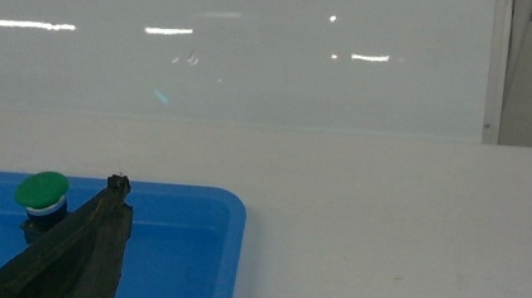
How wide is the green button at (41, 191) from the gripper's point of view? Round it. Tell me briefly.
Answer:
A grasp on the green button at (41, 191) requires a jaw opening of about 0.04 meters.
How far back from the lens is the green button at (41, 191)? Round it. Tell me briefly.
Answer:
The estimated depth of the green button at (41, 191) from the camera is 0.38 meters.
